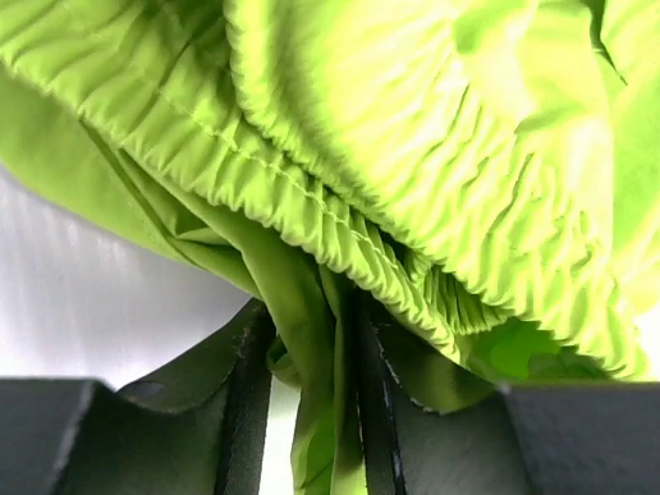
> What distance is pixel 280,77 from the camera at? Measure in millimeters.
105mm.
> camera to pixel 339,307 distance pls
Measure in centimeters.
12.6cm.
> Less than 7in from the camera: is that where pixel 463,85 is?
Yes.
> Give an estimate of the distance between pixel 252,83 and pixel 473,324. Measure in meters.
0.094m.
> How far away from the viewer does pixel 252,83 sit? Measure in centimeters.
10.2cm.
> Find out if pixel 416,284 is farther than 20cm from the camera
No.
